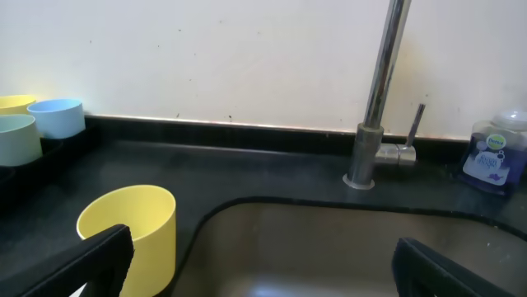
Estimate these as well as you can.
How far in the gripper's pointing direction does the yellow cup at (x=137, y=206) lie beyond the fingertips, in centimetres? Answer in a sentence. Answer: Looking down the gripper's axis, the fingertips are behind the yellow cup at (x=137, y=206) by 12.9 cm.
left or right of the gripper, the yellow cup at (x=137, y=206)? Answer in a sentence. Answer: To reach the yellow cup at (x=137, y=206), the hand has to go left.
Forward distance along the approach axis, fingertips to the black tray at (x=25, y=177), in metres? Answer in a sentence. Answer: The forward offset of the black tray at (x=25, y=177) from the gripper's fingertips along the gripper's pointing direction is 0.224 m.
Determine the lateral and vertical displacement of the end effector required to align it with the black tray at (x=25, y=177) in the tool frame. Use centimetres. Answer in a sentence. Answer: To line the gripper up with the black tray at (x=25, y=177) in its own frame, it should move 32.7 cm to the left and 13.1 cm down.
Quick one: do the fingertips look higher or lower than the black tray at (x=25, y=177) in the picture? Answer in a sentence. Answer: In the picture, the fingertips appear lower than the black tray at (x=25, y=177).
